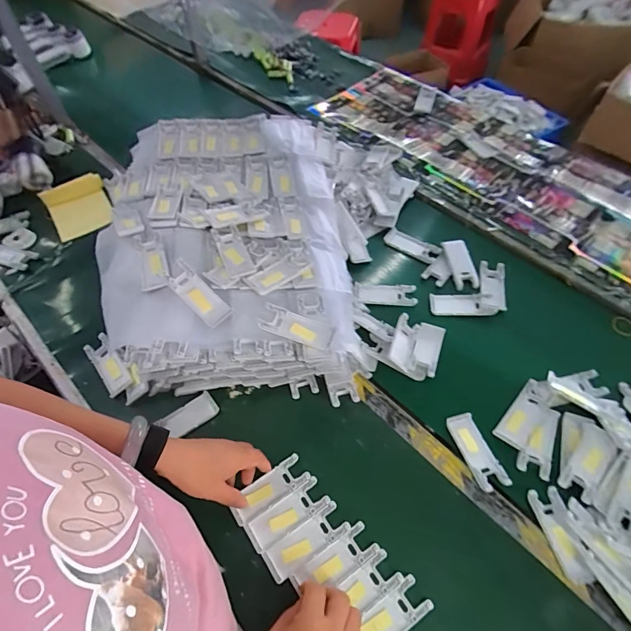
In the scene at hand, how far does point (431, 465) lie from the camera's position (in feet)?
1.73

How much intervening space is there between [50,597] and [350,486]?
38.9 centimetres

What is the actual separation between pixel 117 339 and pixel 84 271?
11.11 inches

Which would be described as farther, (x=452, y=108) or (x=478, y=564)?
(x=452, y=108)

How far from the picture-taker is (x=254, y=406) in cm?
58.1

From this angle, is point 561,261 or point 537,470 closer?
point 537,470

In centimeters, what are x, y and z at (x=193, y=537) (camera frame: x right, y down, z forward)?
(-9.8, 17.9, 30.2)

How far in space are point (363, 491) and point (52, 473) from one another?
1.271ft

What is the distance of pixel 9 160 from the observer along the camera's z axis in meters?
0.88

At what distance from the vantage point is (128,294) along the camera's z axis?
571 millimetres

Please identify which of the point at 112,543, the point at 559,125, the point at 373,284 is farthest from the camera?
the point at 559,125

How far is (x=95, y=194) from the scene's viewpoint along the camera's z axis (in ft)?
2.84

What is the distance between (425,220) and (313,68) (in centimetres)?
73.3

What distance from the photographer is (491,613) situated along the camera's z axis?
41.5 centimetres

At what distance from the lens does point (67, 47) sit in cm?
133.5

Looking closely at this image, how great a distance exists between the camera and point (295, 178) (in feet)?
2.52

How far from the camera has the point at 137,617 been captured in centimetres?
18.0

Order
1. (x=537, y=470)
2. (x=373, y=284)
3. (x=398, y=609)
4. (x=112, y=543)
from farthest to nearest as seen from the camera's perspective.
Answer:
(x=373, y=284) → (x=537, y=470) → (x=398, y=609) → (x=112, y=543)

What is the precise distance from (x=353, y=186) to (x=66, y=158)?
676 mm

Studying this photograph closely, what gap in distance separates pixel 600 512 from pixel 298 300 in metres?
0.47

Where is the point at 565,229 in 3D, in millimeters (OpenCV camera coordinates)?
(487, -165, 785)

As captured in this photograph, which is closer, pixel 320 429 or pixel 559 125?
pixel 320 429

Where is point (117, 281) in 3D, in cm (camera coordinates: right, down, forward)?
(-29.6, -4.9, 59.1)
